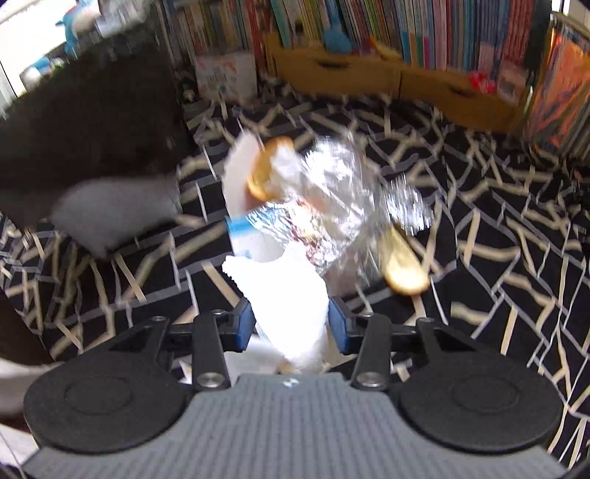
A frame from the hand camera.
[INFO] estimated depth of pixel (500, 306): 0.23 m.
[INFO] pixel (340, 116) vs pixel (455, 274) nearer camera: Pixel (455, 274).
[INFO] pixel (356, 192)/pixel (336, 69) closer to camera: Pixel (356, 192).
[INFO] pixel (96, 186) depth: 0.20 m.
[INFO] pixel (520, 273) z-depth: 0.24 m.
